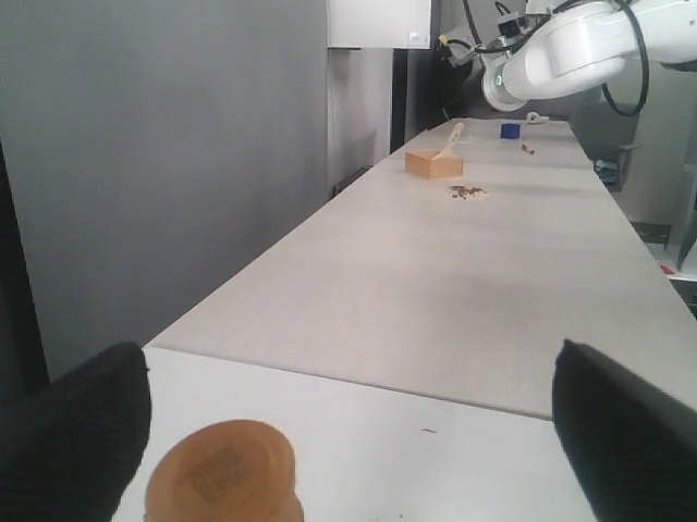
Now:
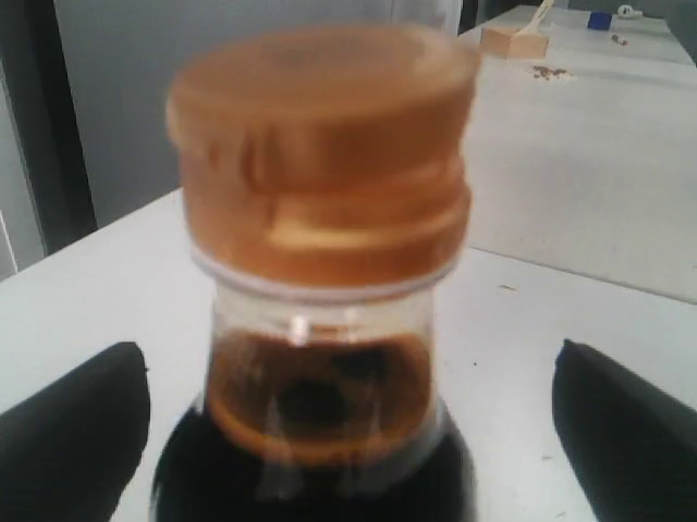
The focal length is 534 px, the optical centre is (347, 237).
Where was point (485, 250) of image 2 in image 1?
[410, 392]
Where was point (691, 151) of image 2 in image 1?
[586, 264]
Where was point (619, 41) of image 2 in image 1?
[527, 151]
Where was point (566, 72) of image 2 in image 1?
[481, 190]
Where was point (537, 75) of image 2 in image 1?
[455, 195]
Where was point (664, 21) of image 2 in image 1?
[568, 123]
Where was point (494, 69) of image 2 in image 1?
[417, 191]
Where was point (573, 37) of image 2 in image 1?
[487, 149]
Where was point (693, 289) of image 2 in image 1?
hidden
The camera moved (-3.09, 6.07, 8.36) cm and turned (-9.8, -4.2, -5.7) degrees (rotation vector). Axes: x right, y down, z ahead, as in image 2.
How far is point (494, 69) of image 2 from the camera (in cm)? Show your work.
Same point in image 1: (417, 191)
Lens distortion: small
Corrected for the turn = (417, 191) rotated by (9.8, 4.2, 5.7) degrees = (469, 105)
Disparity in y = 105 − 69 = 36 px
Pixels from centre = 105 − 237 = -132 px
Depth = (focal length × move down − pixels from centre × move ahead) ÷ disparity = (534 × 6.07 − (-132) × 8.36) ÷ 36 = (3241.38 − (-1103.52)) ÷ 36 = 4344.9 ÷ 36 = 120.7 cm
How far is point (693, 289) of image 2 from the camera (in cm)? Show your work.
Same point in image 1: hidden, so can't triangulate
Depth ≈ 45.1 cm
